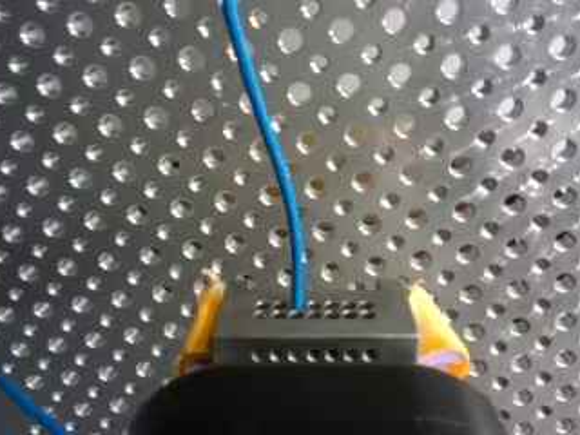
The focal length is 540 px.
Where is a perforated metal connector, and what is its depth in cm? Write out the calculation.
Pixel: (352, 328)
Endpoints: (215, 325), (413, 321)
Apparent size = sqrt((413 - 215)^2 + (325 - 321)^2) = 198 px
Actual size ≈ 4.0 cm
Depth = focal length * actual size / apparent size = 540 * 4.0 / 198 = 10.9 cm
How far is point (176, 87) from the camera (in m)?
0.22
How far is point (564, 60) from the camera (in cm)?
20.7
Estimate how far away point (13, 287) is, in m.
0.26
